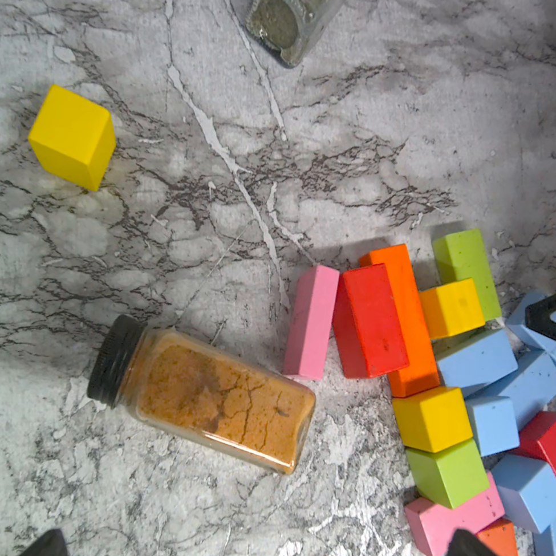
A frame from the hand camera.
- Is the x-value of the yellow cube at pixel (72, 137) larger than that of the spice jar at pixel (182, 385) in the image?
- No
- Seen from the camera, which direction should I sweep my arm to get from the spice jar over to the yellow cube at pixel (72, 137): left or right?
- Left
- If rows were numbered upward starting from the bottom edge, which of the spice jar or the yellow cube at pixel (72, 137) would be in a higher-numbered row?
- The yellow cube
